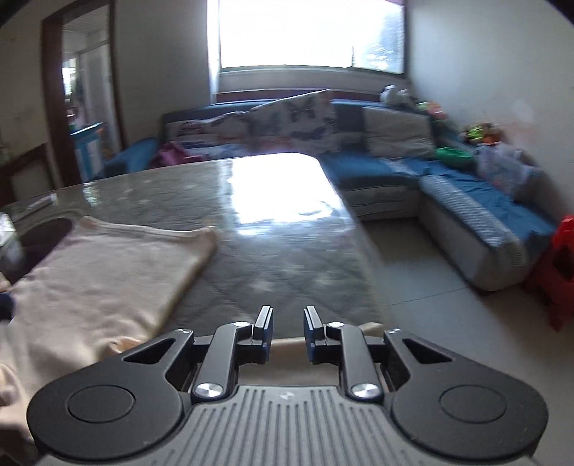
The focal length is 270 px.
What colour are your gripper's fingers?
Black.
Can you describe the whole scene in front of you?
A dark, shiny table stands in a room, with a pale, crumpled cloth lying across its left side and near edge. Behind it is a long blue bench seat with cushions along the wall, below a bright window. My black gripper is at the bottom of the view.
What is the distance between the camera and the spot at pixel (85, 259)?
Approximately 310 mm.
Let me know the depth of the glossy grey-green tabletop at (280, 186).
Close to 490 mm.
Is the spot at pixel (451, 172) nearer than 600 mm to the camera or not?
No.
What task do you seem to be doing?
I seem to be handling the pale cloth on the table, perhaps to fold or spread it.
